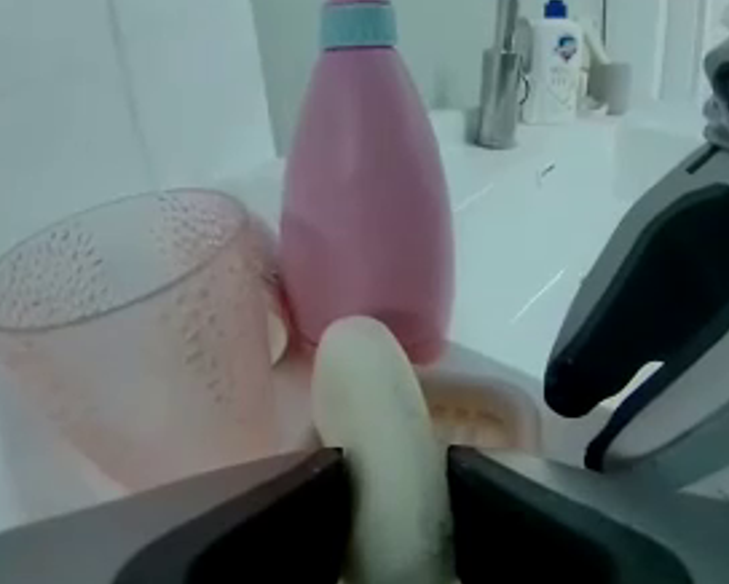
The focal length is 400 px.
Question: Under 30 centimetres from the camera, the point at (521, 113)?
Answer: no

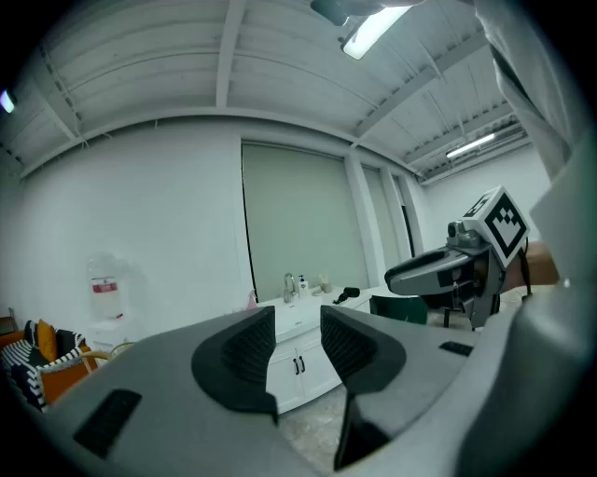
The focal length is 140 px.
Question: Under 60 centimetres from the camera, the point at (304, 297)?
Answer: no

